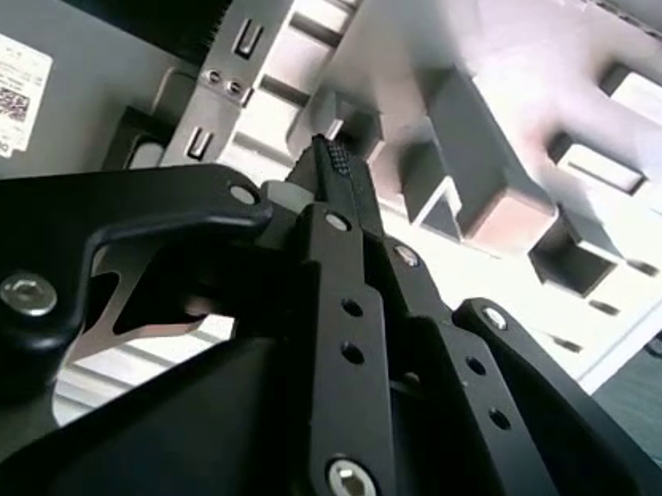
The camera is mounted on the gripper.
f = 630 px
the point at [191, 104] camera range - 18.8 cm.
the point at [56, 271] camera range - 7.9 cm.
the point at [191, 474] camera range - 6.7 cm.
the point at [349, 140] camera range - 36.5 cm.
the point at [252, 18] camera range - 17.4 cm.
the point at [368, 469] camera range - 7.0 cm.
